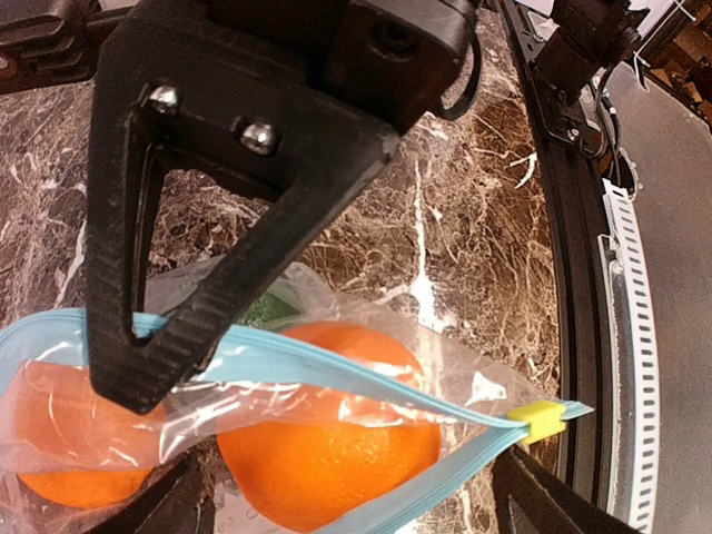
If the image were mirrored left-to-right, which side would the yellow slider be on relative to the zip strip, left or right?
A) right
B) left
B)
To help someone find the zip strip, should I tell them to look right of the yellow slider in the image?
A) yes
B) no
B)
